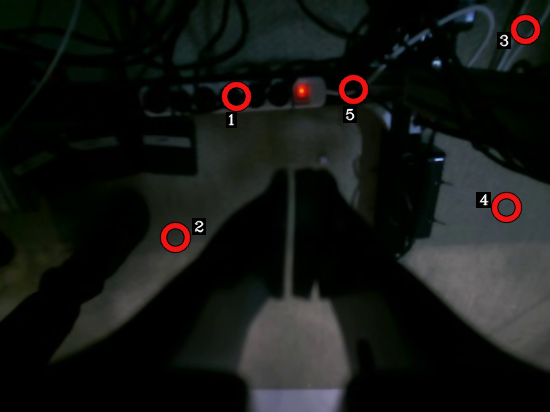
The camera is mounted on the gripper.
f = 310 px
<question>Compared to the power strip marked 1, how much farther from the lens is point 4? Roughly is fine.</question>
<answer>Roughly 0.16 meters farther from the camera.</answer>
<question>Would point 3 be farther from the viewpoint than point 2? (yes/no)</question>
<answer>No.</answer>
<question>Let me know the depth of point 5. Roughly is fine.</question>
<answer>Estimated at 0.52 meters.</answer>
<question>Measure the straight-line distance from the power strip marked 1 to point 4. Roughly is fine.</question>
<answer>Approximately 0.64 meters.</answer>
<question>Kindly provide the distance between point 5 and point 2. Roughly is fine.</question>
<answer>Around 0.52 meters, point to point.</answer>
